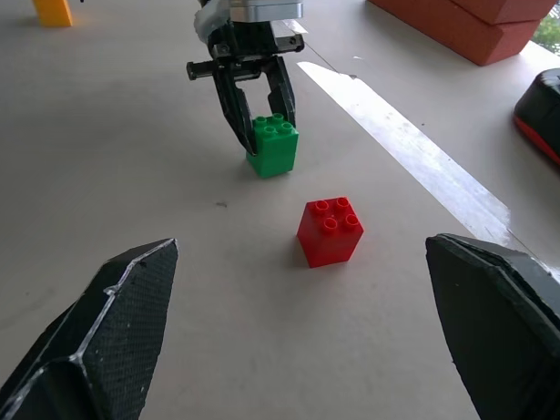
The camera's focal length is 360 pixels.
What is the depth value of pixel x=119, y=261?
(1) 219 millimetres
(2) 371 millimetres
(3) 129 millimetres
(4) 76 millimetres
(4)
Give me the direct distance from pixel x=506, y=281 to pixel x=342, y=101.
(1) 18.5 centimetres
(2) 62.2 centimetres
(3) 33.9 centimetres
(3)
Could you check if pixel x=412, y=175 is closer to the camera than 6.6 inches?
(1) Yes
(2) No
(2)
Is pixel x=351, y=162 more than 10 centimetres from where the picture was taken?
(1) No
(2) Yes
(2)
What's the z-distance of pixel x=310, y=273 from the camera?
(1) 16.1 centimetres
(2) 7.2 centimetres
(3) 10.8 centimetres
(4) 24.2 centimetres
(4)
